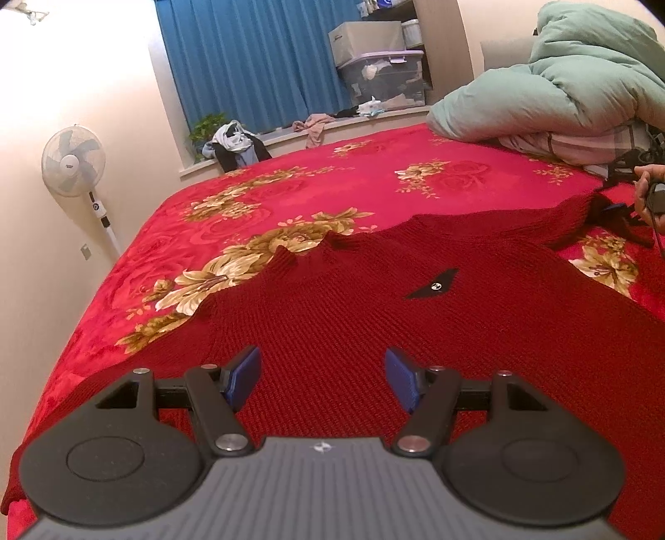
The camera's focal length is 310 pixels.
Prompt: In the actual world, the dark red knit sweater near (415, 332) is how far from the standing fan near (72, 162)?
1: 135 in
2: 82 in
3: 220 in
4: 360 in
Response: 2

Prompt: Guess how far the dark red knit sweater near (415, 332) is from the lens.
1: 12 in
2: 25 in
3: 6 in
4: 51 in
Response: 1

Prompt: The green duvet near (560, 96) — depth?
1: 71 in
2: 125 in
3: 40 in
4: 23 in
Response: 4

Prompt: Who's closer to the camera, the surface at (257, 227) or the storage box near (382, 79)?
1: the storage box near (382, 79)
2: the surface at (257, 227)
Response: 2

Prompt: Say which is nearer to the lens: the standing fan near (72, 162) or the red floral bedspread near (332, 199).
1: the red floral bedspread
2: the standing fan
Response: 1

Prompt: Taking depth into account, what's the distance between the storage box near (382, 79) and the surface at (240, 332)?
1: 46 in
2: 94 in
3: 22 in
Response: 2

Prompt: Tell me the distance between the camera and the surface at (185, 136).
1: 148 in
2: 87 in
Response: 2

